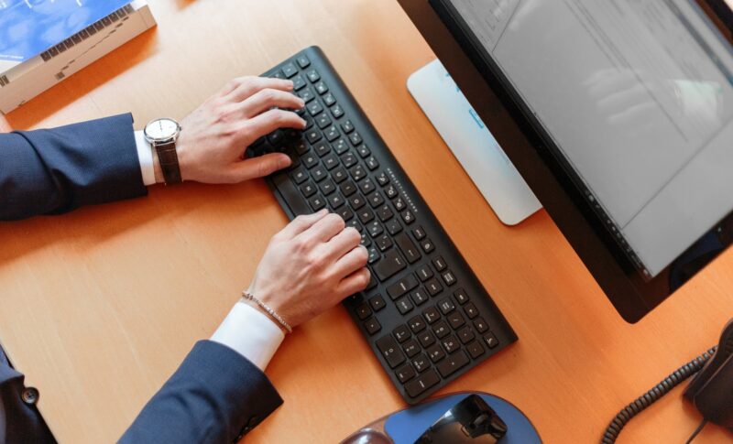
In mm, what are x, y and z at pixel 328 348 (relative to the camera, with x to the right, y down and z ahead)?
(-43, 144, 735)

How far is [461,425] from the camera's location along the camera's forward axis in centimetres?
66

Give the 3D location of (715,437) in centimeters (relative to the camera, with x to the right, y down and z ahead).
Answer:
(38, 24, 71)

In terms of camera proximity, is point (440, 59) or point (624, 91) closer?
point (624, 91)

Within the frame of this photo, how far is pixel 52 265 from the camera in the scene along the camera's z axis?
76 centimetres

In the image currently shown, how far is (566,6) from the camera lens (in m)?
0.57

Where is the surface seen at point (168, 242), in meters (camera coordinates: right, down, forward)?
(-0.24, 0.02, 0.77)

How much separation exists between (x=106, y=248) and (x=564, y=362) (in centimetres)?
55

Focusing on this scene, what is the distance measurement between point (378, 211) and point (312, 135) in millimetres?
132

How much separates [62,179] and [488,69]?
19.8 inches

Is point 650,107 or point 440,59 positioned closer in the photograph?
point 650,107

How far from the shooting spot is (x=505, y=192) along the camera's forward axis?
2.58ft

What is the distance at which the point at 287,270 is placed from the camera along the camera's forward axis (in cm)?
73

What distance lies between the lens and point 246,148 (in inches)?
31.4

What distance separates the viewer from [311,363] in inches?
28.7

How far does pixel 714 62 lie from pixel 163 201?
607 millimetres

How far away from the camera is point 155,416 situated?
688 mm

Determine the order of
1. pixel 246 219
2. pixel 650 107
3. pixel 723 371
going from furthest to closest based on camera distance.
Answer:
1. pixel 246 219
2. pixel 723 371
3. pixel 650 107

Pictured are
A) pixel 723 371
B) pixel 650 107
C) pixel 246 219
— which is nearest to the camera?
pixel 650 107

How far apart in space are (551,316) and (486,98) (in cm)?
26

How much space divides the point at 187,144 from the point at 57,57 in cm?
20

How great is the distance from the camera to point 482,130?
0.81 meters
